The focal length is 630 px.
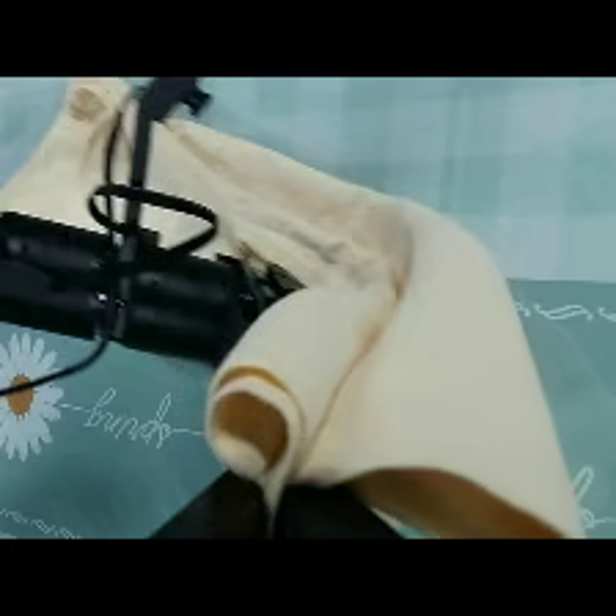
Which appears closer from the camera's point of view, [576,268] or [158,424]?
[576,268]

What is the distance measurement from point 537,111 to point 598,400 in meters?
0.18

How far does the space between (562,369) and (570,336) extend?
0.02m

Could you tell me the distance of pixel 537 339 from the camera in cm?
38.9

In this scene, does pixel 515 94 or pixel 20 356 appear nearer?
pixel 515 94

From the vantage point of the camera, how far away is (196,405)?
505 mm

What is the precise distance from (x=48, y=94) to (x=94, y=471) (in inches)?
14.61

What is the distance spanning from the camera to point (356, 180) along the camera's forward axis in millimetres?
458

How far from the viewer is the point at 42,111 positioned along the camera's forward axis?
626 millimetres

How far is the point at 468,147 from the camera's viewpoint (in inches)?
16.53

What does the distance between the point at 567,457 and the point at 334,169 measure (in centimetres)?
25.3

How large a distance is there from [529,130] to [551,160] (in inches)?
0.99

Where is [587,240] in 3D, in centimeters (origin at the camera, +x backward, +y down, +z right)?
(-38.0, -6.1, 19.2)

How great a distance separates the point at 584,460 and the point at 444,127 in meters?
0.23

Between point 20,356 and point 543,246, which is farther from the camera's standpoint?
point 20,356

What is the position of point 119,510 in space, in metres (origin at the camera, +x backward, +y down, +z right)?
(-0.536, 0.143, -0.126)

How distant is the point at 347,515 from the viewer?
0.14 m

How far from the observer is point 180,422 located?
1.680 feet

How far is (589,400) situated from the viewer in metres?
0.37

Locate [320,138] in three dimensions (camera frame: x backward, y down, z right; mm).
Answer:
(-476, -154, 40)

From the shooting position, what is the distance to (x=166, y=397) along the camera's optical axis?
1.710ft
